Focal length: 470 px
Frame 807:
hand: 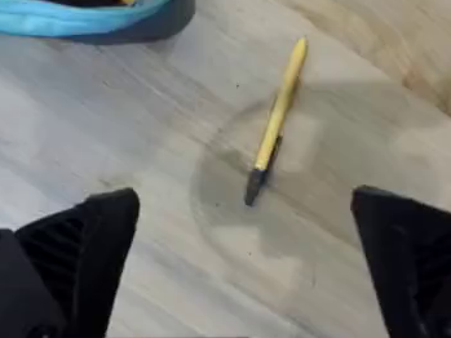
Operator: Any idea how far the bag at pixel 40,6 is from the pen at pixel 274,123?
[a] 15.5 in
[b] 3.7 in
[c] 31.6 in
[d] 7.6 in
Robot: d
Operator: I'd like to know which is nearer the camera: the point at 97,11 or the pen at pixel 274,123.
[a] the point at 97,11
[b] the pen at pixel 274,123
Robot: a
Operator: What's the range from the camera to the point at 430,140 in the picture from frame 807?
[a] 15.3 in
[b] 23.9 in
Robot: a
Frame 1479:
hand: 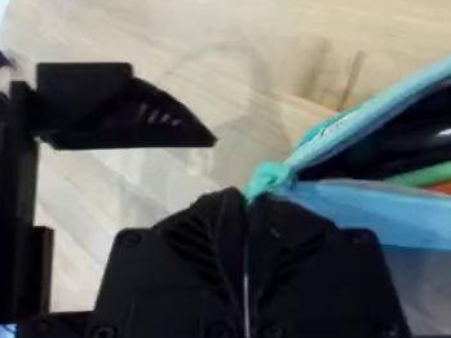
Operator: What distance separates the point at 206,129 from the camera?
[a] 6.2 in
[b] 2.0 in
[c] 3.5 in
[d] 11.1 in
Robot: d
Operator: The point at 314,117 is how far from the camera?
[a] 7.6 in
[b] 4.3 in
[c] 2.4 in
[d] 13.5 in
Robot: d
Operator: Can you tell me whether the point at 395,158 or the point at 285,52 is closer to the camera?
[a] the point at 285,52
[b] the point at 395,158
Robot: b
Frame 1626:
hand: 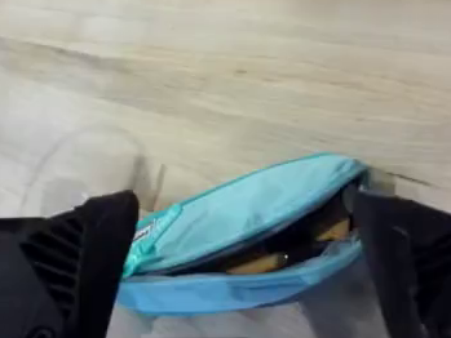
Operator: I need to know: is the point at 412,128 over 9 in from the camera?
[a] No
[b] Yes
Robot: b
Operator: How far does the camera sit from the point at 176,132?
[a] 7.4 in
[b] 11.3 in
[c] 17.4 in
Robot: c
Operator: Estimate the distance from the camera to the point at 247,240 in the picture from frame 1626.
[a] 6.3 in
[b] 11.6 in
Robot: b
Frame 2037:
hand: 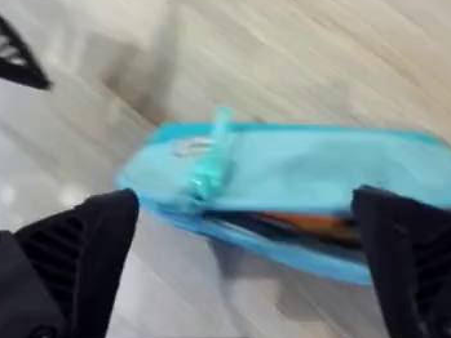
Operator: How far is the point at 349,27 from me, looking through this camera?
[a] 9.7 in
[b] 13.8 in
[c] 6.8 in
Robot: b
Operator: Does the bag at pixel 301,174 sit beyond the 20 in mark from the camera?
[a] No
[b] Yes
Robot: a
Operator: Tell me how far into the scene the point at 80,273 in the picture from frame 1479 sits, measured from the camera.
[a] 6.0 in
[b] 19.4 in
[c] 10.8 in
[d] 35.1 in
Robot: b
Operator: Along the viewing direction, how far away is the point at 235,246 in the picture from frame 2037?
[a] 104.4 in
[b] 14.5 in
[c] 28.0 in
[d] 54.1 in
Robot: b
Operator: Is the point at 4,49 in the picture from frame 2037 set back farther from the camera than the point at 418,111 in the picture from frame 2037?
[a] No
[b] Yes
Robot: a
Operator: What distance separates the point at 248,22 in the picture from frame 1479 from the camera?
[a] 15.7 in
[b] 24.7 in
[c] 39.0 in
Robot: a
